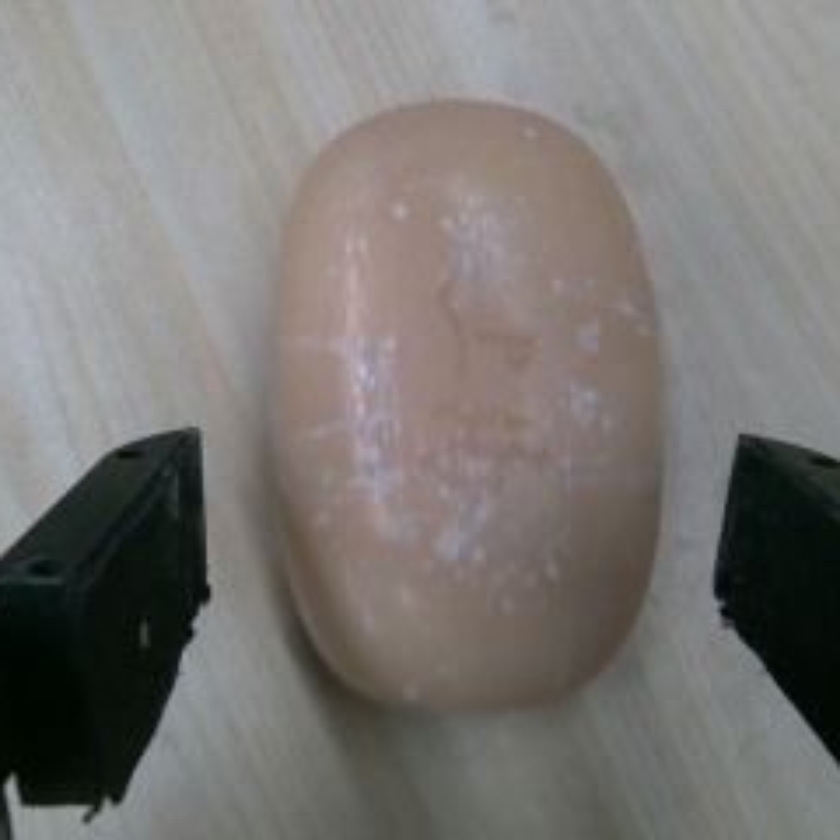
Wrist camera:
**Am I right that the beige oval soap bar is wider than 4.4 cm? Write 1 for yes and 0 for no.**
1

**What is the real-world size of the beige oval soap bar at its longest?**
9.1 cm

